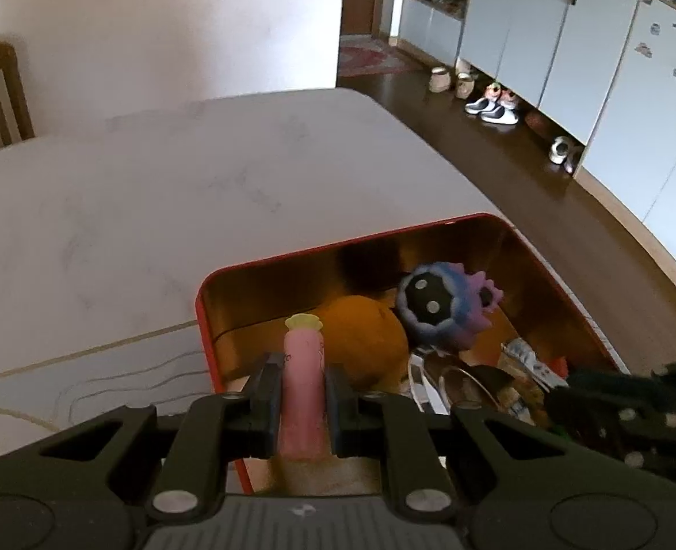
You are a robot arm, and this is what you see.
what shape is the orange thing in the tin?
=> round, like a ball
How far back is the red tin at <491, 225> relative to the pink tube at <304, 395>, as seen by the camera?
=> 11.4 cm
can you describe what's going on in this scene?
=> a black gripper is holding a pink cylindrical item with a yellowish top over a red-rimmed tin on a pale table. the tin has a round orange object, a spiky blue and purple toy and some other small bits in it. behind the table there's a dark floor with several shoes lined up by white cabinets.
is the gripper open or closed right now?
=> it's closed around a pink cylindrical object.
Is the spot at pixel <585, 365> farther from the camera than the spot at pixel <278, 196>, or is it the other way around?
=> The spot at pixel <278, 196>
